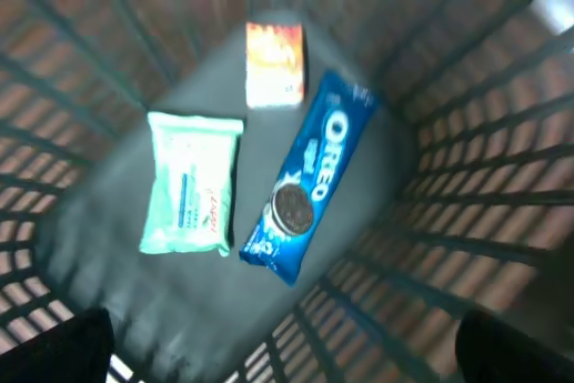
A gripper closing on the small orange box at (274, 64) needs an opening of about 2.2 inches.
The range from the camera to the blue Oreo pack at (308, 179) is 13.7 inches.
As far as I can tell, the mint-green wipes packet at (192, 183) is 13.2 inches from the camera.
